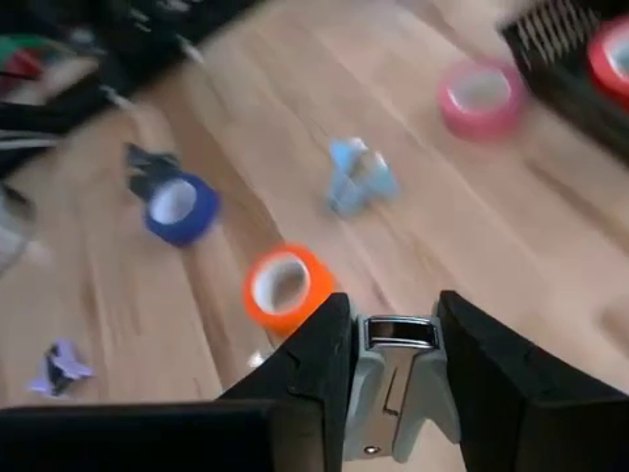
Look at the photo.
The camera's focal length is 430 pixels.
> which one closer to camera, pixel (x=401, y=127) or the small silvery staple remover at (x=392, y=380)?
The small silvery staple remover at (x=392, y=380).
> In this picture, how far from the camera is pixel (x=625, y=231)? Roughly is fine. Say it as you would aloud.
Twenty-four centimetres.
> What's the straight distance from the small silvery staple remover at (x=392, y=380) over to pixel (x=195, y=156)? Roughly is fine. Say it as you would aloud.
Forty centimetres.
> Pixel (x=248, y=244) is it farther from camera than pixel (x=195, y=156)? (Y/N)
N.
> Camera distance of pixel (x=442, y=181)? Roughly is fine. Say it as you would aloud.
Thirty-one centimetres.
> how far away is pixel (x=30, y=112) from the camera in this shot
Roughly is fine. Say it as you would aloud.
Fifty-four centimetres.
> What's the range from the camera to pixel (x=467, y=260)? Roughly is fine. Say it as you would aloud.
Twenty-eight centimetres.
